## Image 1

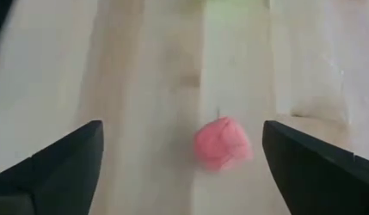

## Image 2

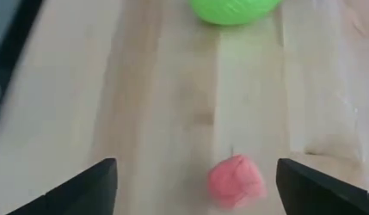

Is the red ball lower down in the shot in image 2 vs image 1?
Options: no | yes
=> yes
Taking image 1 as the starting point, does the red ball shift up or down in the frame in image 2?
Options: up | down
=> down
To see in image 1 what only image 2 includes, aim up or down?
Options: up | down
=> up
